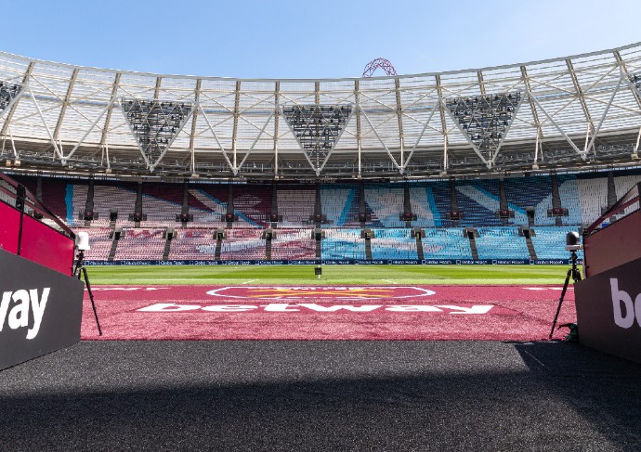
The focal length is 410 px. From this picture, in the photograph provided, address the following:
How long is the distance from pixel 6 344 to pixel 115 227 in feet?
158

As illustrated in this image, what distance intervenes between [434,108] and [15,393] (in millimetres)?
39633

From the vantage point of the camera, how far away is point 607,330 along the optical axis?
4.39 metres

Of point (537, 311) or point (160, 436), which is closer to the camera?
point (160, 436)

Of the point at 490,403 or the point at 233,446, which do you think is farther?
the point at 490,403

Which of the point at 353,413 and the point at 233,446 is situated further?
the point at 353,413

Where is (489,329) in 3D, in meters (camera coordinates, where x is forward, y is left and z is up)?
(6.16, -2.54, -1.55)

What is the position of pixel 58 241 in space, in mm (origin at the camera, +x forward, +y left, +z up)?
(5664, 3634, -219)

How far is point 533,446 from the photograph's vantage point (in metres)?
2.24

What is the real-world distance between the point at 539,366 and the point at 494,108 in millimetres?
39418

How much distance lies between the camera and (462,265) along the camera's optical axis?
123 ft

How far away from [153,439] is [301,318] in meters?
4.97

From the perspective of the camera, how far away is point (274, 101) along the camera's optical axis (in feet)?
134

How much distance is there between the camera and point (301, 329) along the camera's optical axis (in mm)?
6246

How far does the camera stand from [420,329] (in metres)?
6.11

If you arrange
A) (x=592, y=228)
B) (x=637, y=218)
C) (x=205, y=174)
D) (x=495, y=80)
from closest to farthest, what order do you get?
(x=637, y=218) → (x=592, y=228) → (x=495, y=80) → (x=205, y=174)

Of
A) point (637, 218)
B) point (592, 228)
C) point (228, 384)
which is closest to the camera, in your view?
point (228, 384)

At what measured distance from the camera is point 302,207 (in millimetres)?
52625

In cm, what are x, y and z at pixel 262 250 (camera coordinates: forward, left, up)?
(4603, 653, -272)

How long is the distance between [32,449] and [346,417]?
1795 mm

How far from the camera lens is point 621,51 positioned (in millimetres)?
33594

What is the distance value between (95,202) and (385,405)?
53547mm

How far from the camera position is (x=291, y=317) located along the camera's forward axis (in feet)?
24.2
